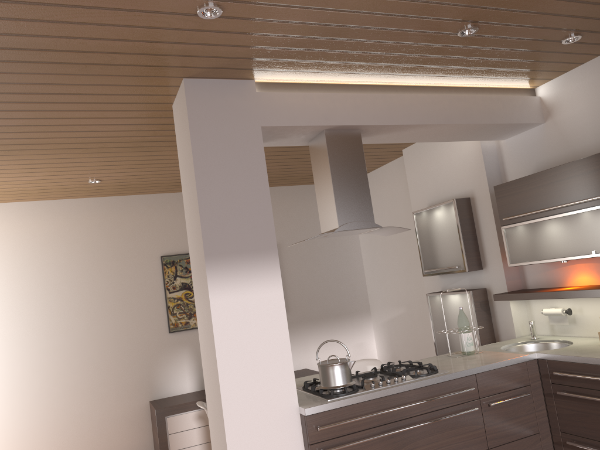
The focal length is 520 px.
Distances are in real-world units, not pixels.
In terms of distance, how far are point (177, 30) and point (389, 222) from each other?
3.84 meters

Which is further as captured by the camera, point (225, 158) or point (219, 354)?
point (225, 158)

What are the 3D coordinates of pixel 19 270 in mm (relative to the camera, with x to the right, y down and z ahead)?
(-2667, 432, 4943)

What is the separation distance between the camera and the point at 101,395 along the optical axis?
198 inches

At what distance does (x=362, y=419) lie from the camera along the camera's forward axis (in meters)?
2.76

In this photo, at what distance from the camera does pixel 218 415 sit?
2.68m

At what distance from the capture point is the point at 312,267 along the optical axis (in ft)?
19.9

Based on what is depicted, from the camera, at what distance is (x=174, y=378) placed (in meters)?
5.31

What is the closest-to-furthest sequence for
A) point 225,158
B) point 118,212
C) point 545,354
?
point 225,158 → point 545,354 → point 118,212

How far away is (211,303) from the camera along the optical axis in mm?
2636

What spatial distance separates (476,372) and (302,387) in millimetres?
1035

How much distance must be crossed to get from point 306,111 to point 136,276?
10.2 feet

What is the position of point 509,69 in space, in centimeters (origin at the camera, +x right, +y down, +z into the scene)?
(134, -99, 332)

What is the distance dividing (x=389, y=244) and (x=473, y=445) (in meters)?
2.96

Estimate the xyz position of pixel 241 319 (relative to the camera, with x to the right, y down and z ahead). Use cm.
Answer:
(-30, 49, 268)

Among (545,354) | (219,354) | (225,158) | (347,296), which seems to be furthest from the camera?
(347,296)

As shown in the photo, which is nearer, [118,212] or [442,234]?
[442,234]

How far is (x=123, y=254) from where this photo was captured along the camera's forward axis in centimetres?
531

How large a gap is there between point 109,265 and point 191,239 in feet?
8.81

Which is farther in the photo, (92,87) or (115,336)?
(115,336)

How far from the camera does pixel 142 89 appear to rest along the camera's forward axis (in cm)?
284

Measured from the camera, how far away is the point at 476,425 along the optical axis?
301 centimetres

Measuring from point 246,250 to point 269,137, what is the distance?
2.52ft
